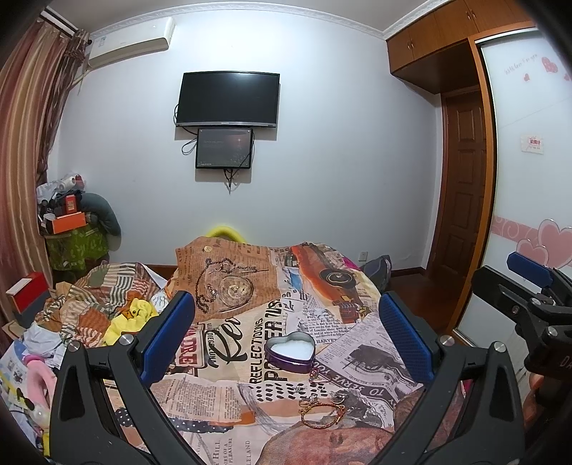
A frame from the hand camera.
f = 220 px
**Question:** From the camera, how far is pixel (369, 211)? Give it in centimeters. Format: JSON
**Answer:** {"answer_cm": 184.0}

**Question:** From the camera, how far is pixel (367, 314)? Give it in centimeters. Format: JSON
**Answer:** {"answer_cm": 54.9}

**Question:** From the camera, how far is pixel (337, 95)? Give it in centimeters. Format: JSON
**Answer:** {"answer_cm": 152.6}

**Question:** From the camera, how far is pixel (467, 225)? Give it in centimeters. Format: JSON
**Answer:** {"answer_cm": 150.8}

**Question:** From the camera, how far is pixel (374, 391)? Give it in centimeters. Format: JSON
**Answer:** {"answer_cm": 26.6}

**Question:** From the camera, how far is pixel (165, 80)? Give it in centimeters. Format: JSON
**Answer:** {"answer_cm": 122.1}

